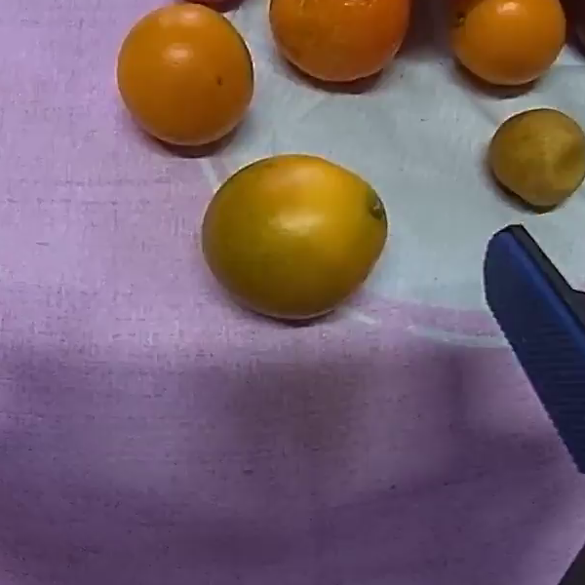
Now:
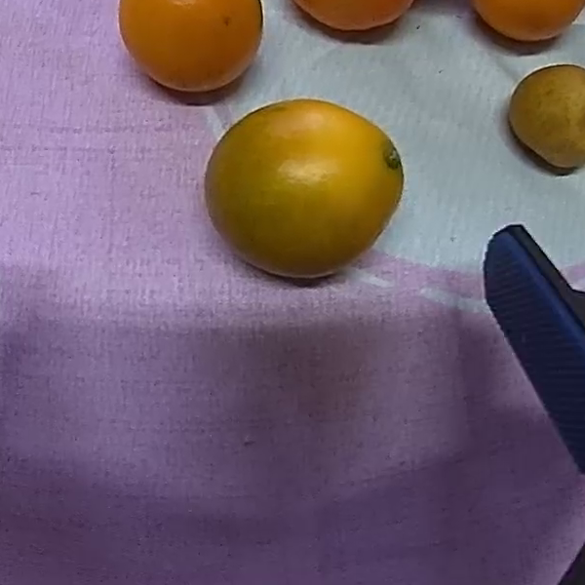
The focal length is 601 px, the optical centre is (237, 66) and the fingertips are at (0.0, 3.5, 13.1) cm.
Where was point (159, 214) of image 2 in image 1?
[160, 262]
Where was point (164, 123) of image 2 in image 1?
[162, 176]
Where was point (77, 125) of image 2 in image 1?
[80, 179]
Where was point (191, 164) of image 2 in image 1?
[189, 215]
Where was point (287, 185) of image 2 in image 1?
[279, 235]
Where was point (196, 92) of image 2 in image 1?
[192, 146]
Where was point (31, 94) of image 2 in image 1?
[35, 150]
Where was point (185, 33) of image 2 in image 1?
[180, 93]
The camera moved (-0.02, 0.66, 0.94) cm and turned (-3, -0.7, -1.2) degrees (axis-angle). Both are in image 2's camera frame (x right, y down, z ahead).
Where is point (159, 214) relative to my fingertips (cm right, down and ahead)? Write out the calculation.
In image 1: (160, 262)
Lens distortion: too large to triangulate
Depth ≈ 14.0 cm
Right of the camera = (x - centre x) × depth / focal length = (159 - 237) × 14.0 / 601 = -1.8 cm
Down from the camera = (y - centre y) × depth / focal length = (214 - 66) × 14.0 / 601 = 3.4 cm
Offset = (right, down, depth) - fingertips = (-1.8, 3.4, 14.0) - (0.0, 3.5, 13.1) = (-1.8, -0.1, 0.9) cm
Between the fingers? maybe
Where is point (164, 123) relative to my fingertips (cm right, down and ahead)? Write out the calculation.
In image 1: (162, 176)
Lens distortion: too large to triangulate
Depth ≈ 15.4 cm
Right of the camera = (x - centre x) × depth / focal length = (164 - 237) × 15.4 / 601 = -1.9 cm
Down from the camera = (y - centre y) × depth / focal length = (123 - 66) × 15.4 / 601 = 1.5 cm
Offset = (right, down, depth) - fingertips = (-1.9, 1.5, 15.4) - (0.0, 3.5, 13.1) = (-1.9, -2.0, 2.3) cm
Between the fingers? no
